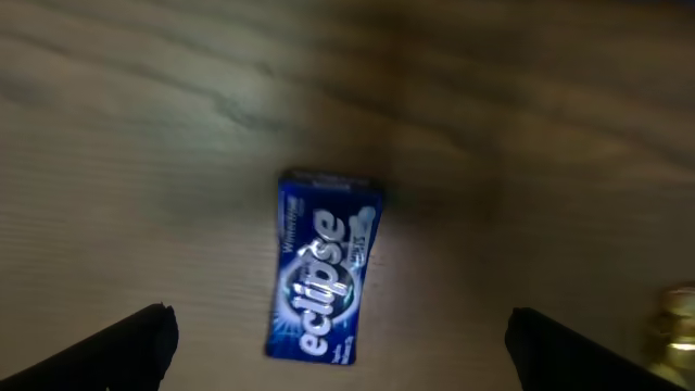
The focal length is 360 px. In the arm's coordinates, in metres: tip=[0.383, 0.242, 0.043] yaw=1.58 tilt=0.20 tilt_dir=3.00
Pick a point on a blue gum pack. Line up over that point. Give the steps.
Blue gum pack: pixel (324, 266)
Where the gripper would land: (345, 260)
Gap right in the image: about -0.007 m
Gap up in the image: about -0.002 m
Image right, in the arm's axes = (cos(yaw), sin(yaw)) = (cos(1.58), sin(1.58)) = (-0.009, 1.000)
Image up, in the arm's axes = (-sin(yaw), cos(yaw)) = (-1.000, -0.009)
Move = gap right * image right + gap up * image up = -0.007 * (-0.009, 1.000) + (-0.002) * (-1.000, -0.009) = (0.002, -0.007) m
Goal = tip + move = (0.383, 0.242) + (0.002, -0.007) = (0.385, 0.235) m
Distance to move = sqrt(0.002^2 + (-0.007)^2) = 0.007 m
Lined up before the move (within 0.02 m)? 0.007 < 0.02, so yes
